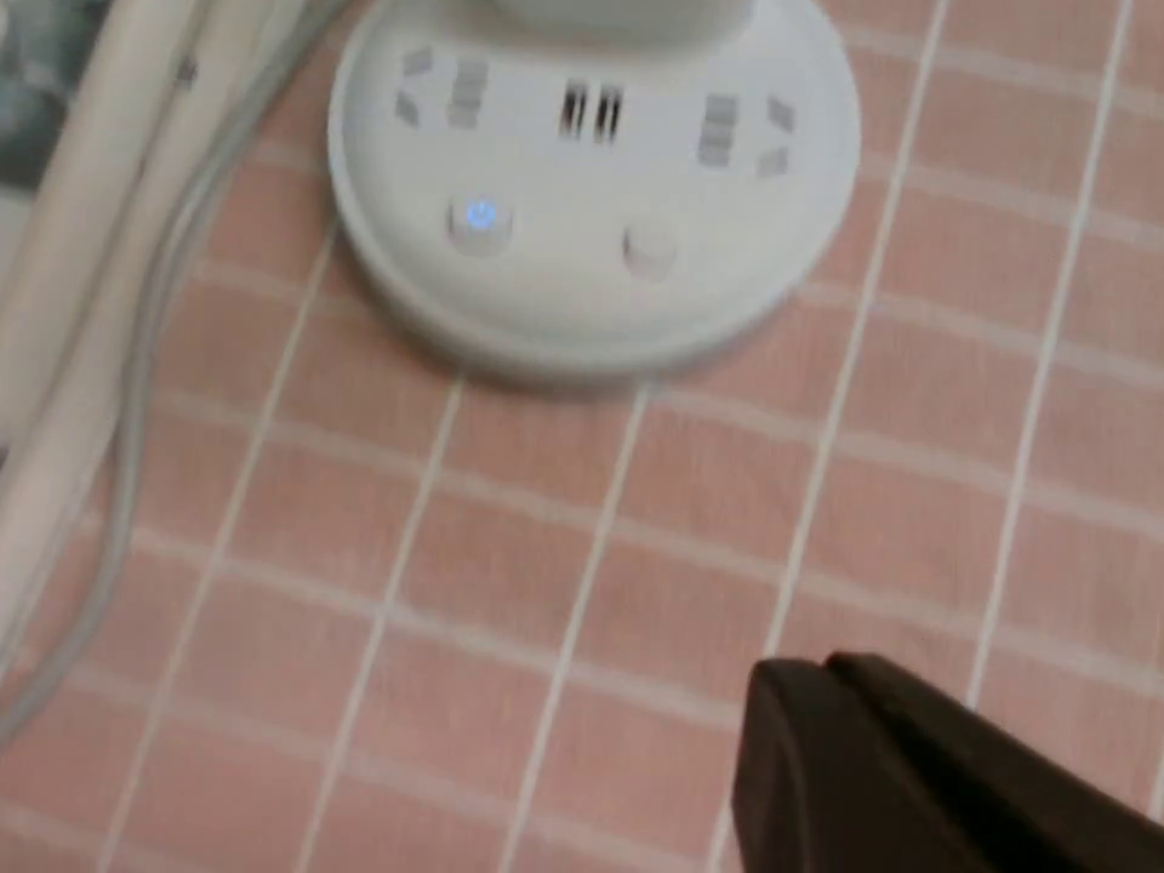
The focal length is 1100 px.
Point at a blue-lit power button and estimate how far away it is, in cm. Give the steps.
Pixel: (480, 220)
Opposite edges: (449, 226), (512, 226)
Apparent size = 512 - 449 = 63 px
Physical size ≈ 1.6 cm
Depth = focal length · physical size / apparent size = 1100 · 1.6 / 63 = 27.9 cm
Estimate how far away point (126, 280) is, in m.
0.303
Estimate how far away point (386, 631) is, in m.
0.288
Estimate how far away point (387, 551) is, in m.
0.292
